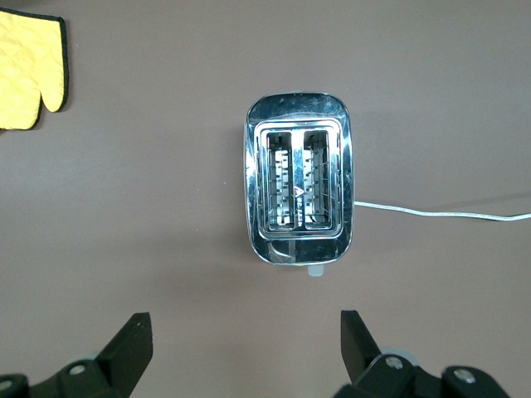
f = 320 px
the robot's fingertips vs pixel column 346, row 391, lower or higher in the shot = higher
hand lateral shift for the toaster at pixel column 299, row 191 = right: 6 centimeters
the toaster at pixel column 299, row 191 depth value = 46 centimeters
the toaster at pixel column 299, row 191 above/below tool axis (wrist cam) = up: 4 centimeters
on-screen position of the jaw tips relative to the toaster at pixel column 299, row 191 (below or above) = below
